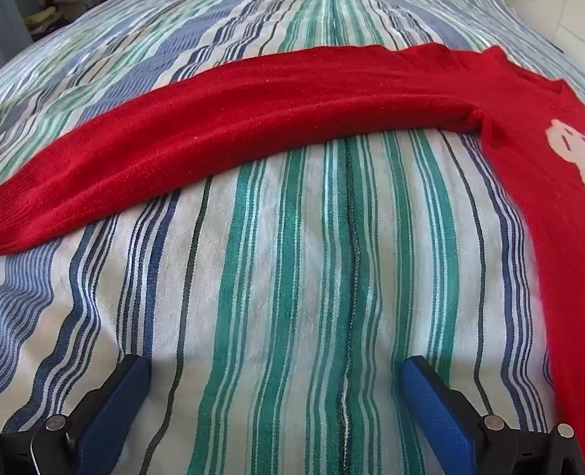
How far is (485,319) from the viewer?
0.314ft

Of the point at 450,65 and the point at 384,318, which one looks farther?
the point at 450,65

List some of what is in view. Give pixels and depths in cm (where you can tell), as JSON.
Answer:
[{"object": "striped bedspread", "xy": [277, 268], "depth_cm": 10.5}, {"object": "small red long-sleeved sweater", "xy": [568, 224]}]

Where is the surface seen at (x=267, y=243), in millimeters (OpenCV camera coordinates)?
(-9, 2, 110)

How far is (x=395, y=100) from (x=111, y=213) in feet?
0.506

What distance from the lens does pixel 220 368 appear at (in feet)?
0.285

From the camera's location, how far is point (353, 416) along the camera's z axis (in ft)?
0.255

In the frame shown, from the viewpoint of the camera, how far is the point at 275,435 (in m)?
0.073

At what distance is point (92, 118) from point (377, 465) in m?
0.241

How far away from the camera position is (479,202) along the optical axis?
0.409ft

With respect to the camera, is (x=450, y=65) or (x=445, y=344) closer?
(x=445, y=344)

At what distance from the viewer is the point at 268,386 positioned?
0.275 feet

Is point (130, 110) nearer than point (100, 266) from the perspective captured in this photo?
No

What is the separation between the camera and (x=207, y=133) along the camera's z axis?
0.133 m

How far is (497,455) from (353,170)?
0.118m

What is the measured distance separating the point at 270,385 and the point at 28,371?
9.5 cm

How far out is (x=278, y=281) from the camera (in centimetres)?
10.3

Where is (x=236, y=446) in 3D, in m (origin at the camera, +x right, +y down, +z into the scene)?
(-0.016, 0.060, 0.070)
